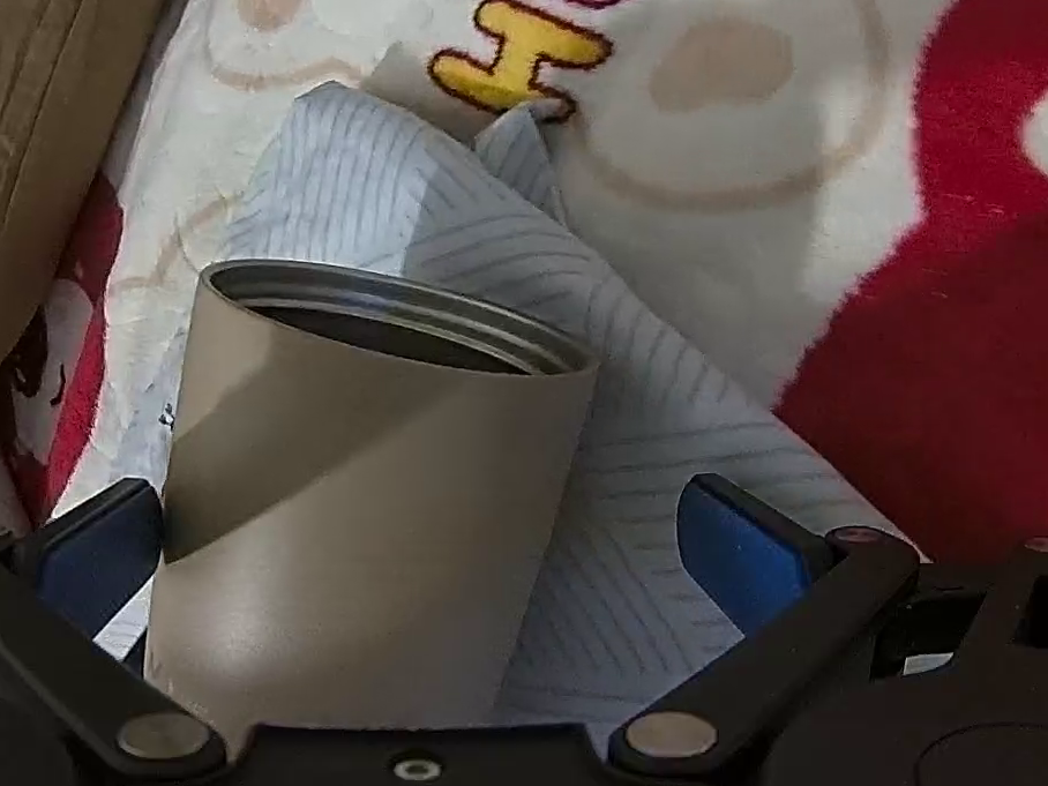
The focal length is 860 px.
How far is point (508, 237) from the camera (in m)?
0.191
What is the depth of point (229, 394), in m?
0.118
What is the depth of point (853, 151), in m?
0.162
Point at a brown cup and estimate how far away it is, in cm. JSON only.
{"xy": [375, 442], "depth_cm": 11.1}
